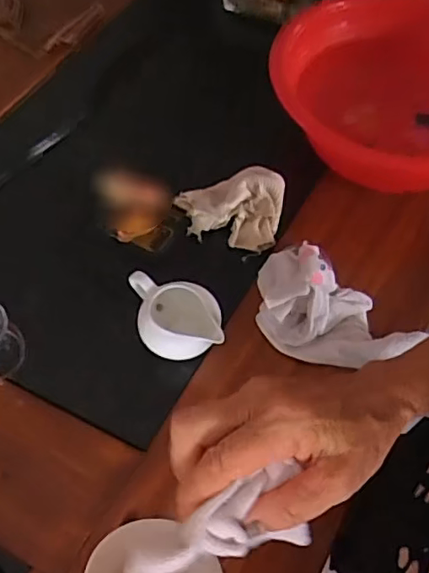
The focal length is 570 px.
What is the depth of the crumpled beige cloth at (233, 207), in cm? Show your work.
Opposite edges: (174, 202), (283, 202)
Physical size ≈ 12.4 cm
Size in pixels = 283 - 174 = 109 px
Depth = focal length · physical size / size in pixels = 570 · 12.4 / 109 = 64.8 cm
